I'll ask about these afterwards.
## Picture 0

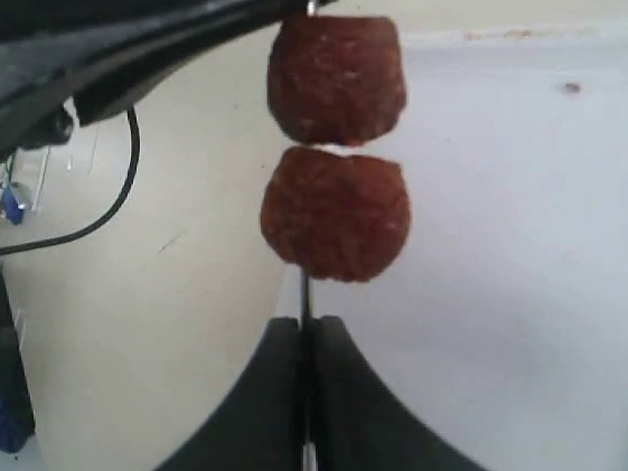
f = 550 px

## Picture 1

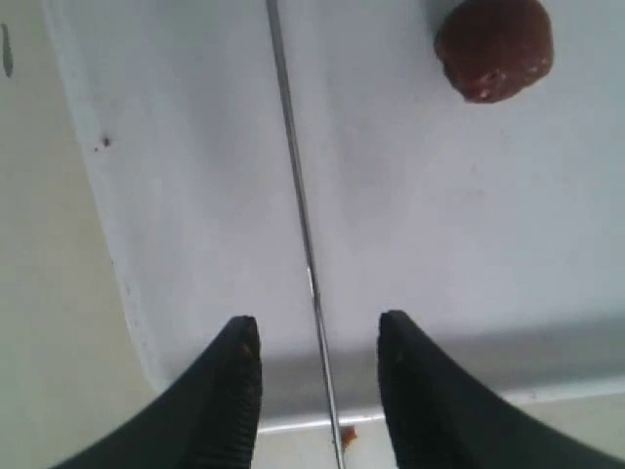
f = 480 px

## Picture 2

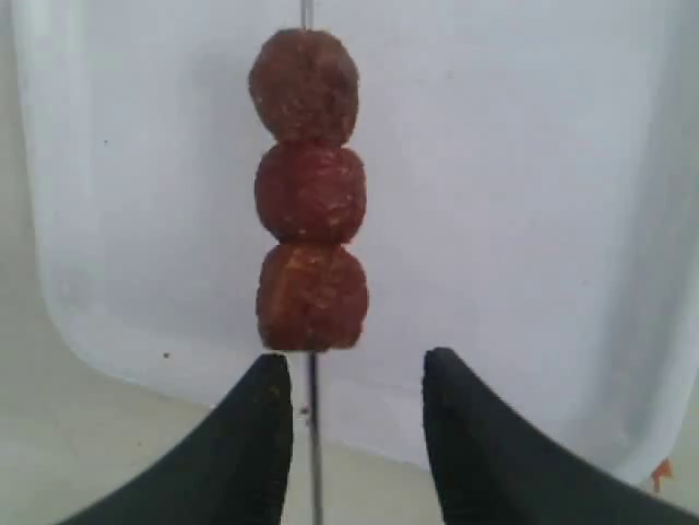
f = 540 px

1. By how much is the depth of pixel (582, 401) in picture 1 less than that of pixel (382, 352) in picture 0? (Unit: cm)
8 cm.
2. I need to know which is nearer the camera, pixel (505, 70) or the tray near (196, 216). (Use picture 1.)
Pixel (505, 70).
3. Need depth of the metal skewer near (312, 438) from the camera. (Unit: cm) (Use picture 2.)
17 cm.
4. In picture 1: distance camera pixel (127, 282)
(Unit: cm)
14 cm.
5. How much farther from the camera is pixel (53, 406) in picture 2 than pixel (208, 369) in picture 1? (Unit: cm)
12 cm.
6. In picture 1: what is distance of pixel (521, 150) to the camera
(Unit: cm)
13 cm.
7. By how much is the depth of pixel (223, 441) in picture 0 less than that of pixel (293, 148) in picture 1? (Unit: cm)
6 cm.
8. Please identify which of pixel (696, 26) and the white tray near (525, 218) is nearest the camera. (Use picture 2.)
Pixel (696, 26).
